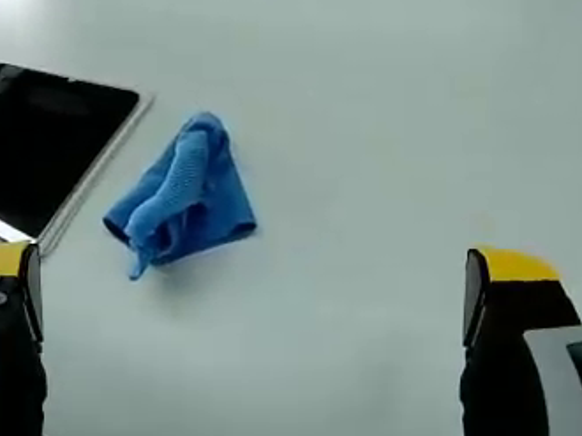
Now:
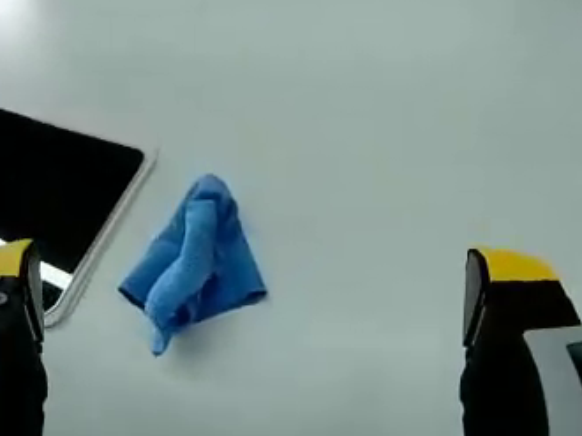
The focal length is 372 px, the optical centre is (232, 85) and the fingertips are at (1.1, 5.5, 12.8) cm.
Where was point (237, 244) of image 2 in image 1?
[228, 177]
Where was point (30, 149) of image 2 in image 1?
[28, 97]
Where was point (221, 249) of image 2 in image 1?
[211, 181]
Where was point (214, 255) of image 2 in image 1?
[203, 185]
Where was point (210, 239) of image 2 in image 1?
[199, 169]
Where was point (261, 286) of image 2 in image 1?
[251, 218]
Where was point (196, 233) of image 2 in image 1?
[185, 160]
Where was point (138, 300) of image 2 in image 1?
[122, 230]
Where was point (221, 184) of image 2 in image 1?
[215, 119]
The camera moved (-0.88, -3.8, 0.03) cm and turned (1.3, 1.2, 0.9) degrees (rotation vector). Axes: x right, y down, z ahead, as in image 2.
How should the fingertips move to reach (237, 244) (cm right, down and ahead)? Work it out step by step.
In image 1: (228, 177)
Lens distortion: too large to triangulate
Depth by eye ≈ 21.5 cm
Right of the camera ≈ 0.3 cm
Down from the camera ≈ 9.8 cm
Offset = (right, down, depth) - fingertips = (0.3, 9.8, 21.5) - (1.1, 5.5, 12.8) = (-0.8, 4.3, 8.7) cm
Between the fingers? no
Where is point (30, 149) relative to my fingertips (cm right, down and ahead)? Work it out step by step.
In image 1: (28, 97)
Lens distortion: too large to triangulate
Depth by eye ≈ 30.5 cm
Right of the camera ≈ -18.7 cm
Down from the camera ≈ 5.9 cm
Offset = (right, down, depth) - fingertips = (-18.7, 5.9, 30.5) - (1.1, 5.5, 12.8) = (-19.8, 0.4, 17.7) cm
Between the fingers? no
